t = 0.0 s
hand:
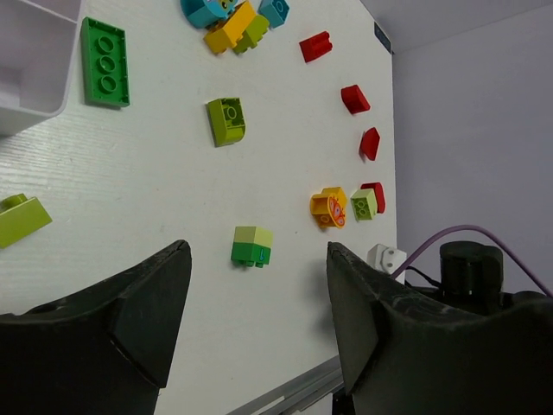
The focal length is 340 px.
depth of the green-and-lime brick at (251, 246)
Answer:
Approximately 373 millimetres
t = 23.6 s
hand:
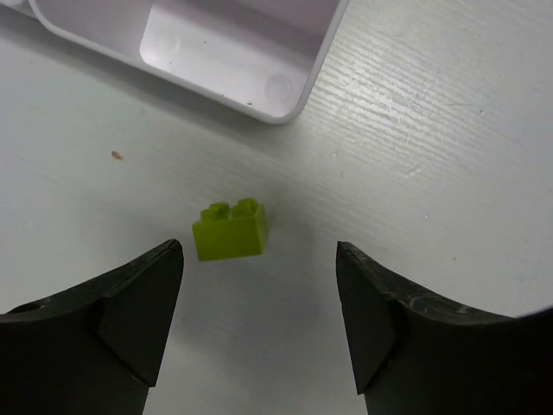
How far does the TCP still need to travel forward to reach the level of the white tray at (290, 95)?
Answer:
Approximately 74 millimetres
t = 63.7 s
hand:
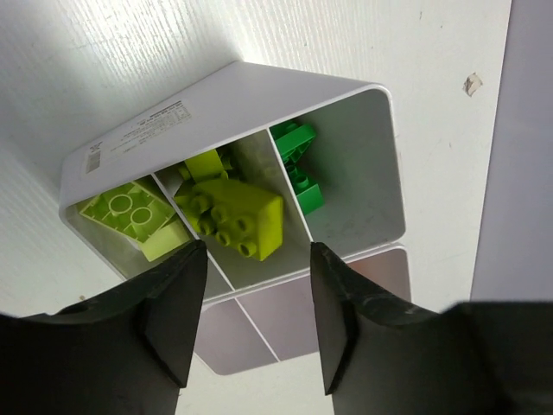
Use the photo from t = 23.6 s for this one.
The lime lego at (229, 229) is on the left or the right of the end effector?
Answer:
Left
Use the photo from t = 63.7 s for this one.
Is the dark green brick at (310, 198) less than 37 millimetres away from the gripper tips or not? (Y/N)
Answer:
N
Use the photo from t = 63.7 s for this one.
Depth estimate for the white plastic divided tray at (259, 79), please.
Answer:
Approximately 188 millimetres
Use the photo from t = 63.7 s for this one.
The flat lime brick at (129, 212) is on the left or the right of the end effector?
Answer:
Left
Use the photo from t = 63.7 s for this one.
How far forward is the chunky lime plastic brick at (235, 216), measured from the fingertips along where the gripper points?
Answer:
Approximately 24 millimetres
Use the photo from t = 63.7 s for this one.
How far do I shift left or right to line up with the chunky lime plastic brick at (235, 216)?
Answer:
Left by 12 millimetres
